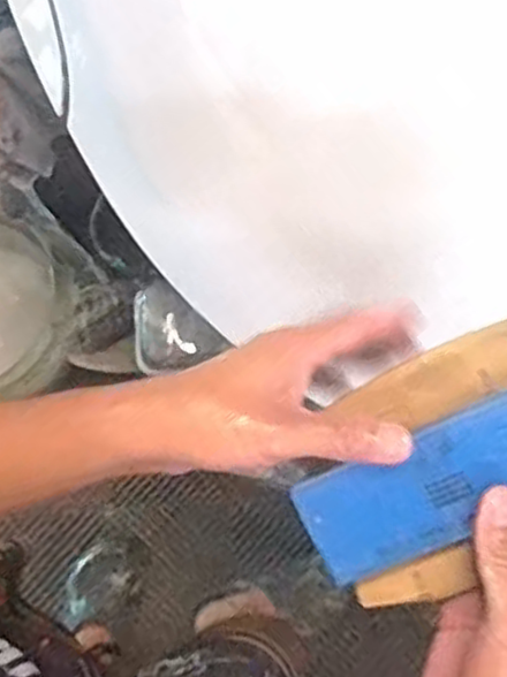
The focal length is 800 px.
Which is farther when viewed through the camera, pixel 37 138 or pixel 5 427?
pixel 37 138

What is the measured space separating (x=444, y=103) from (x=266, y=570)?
90.6 centimetres

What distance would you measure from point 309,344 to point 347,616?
3.315 feet

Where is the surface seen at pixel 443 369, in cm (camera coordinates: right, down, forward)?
(9.9, 1.5, 41.3)

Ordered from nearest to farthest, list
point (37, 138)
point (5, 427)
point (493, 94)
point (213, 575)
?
point (5, 427)
point (493, 94)
point (37, 138)
point (213, 575)

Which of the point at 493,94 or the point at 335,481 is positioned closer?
the point at 335,481

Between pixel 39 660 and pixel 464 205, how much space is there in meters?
0.452

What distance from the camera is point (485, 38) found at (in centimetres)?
61.0

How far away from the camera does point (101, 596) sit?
1.312m

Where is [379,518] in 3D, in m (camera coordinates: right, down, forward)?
(0.064, 0.090, 0.409)

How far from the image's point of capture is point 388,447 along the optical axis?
386 mm

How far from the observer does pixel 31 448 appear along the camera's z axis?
0.383 m

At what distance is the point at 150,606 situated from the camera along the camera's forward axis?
1313 millimetres

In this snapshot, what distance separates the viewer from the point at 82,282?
119.6 centimetres

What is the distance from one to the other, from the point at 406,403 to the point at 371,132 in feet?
0.944

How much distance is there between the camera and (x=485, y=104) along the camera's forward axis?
2.022 ft

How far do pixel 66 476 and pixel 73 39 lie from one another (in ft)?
1.344

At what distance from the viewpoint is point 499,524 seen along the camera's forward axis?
1.236 feet

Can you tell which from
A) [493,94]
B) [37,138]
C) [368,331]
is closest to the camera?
[368,331]

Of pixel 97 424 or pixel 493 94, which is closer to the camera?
pixel 97 424

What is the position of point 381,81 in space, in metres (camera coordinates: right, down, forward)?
(0.104, -0.209, 0.624)

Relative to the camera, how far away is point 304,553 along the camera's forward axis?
131.9cm

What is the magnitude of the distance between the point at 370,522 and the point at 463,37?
404 millimetres
